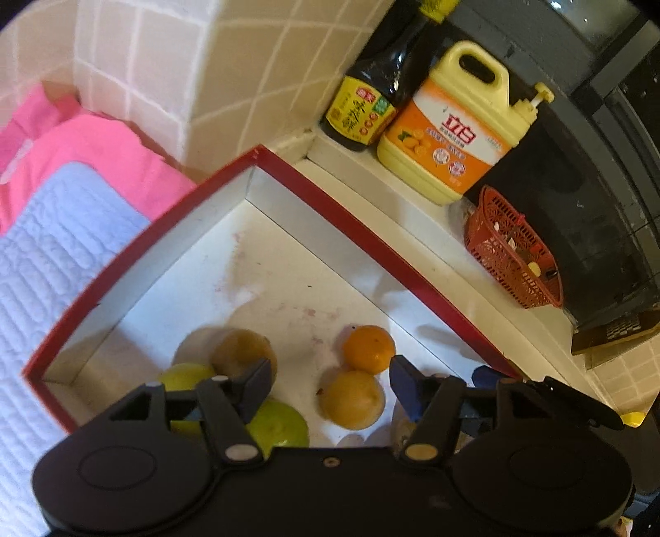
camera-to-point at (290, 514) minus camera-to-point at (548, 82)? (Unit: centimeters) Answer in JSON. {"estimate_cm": -21}
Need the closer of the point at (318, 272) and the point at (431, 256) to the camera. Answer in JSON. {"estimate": "point at (318, 272)"}
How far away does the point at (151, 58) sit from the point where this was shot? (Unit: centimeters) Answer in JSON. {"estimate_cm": 14}
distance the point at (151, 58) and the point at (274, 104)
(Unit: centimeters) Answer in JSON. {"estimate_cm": 14}
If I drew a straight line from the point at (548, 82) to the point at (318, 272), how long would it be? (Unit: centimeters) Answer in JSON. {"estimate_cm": 39}
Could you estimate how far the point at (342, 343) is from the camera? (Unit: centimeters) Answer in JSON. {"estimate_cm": 25}
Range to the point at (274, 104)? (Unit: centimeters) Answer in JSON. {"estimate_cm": 26}
